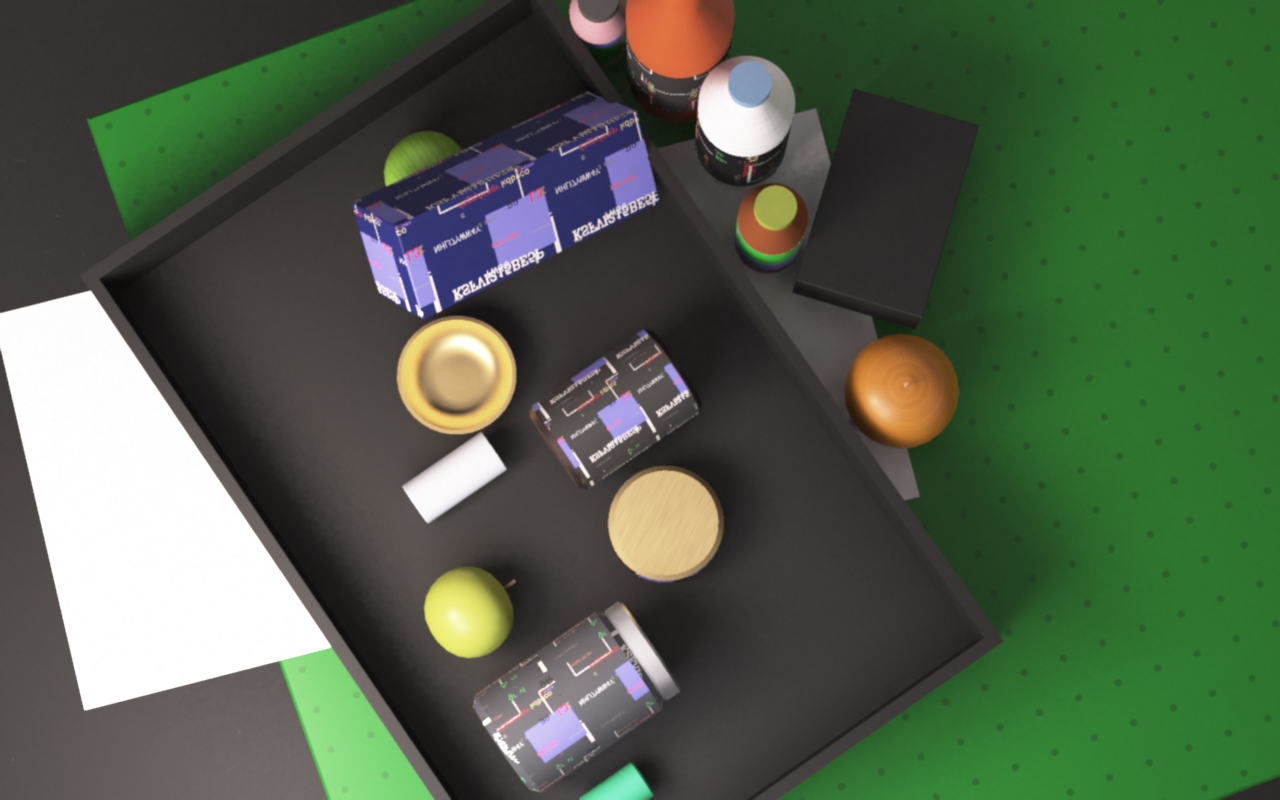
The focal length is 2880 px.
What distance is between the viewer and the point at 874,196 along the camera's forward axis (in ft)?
6.96

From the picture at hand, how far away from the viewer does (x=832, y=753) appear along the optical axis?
2060 millimetres

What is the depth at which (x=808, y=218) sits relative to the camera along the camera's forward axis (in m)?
2.18

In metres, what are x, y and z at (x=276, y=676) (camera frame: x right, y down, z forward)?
(-0.351, 0.267, 2.777)

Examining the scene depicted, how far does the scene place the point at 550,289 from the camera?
2172mm

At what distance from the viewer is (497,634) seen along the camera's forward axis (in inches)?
82.32

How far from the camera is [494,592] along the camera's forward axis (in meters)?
2.09

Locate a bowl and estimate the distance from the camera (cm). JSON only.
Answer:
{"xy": [456, 375], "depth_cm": 216.1}

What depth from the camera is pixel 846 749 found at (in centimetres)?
206.0

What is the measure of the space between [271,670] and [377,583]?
2.175 feet

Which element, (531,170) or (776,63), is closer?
(531,170)

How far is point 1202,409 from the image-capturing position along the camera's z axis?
2165 mm

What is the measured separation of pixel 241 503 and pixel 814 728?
45.3cm

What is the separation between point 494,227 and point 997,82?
41.8 cm

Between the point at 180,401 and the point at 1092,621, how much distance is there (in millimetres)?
693

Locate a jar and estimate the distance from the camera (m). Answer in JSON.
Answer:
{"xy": [575, 697], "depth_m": 2.051}

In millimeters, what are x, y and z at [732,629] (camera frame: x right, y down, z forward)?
(69, 171, 2142)
